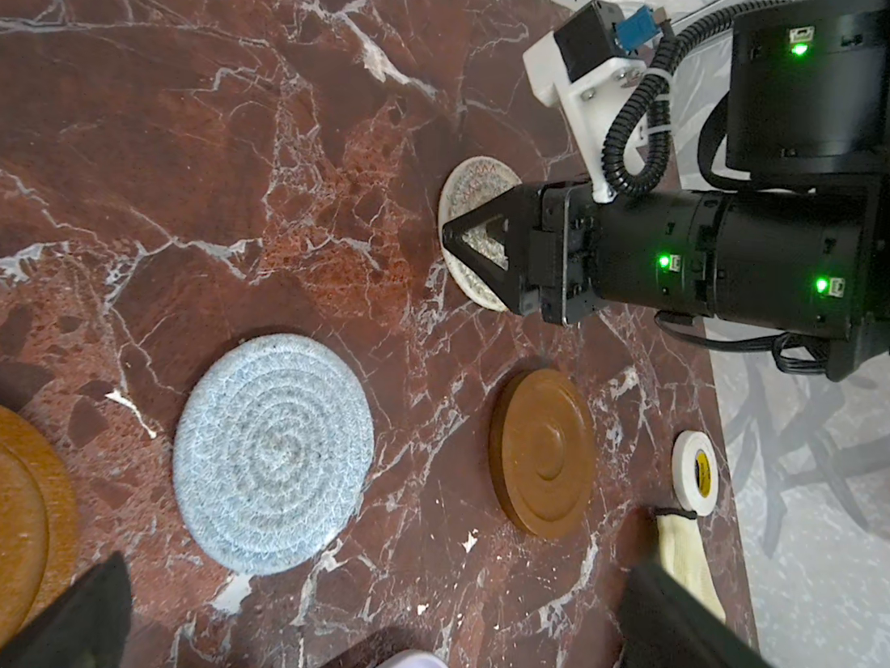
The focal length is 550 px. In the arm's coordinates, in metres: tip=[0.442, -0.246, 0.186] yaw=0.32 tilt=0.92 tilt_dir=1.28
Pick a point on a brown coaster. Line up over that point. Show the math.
Brown coaster: at (544, 456)
Going straight down, the gripper lands at: (116, 498)
Gap right in the image: about 0.280 m
Gap up in the image: about 0.007 m
Image right, in the arm's axes = (cos(yaw), sin(yaw)) = (cos(0.32), sin(0.32)) = (0.949, 0.315)
Image up, in the arm's axes = (-sin(yaw), cos(yaw)) = (-0.315, 0.949)
Move = gap right * image right + gap up * image up = 0.280 * (0.949, 0.315) + 0.007 * (-0.315, 0.949) = (0.264, 0.095) m
Goal = tip + move = (0.442, -0.246) + (0.264, 0.095) = (0.706, -0.151) m
Length of the move = sqrt(0.264^2 + 0.095^2) = 0.281 m
Lined up to begin with (within 0.02 m)? 0.281 >= 0.02, so no
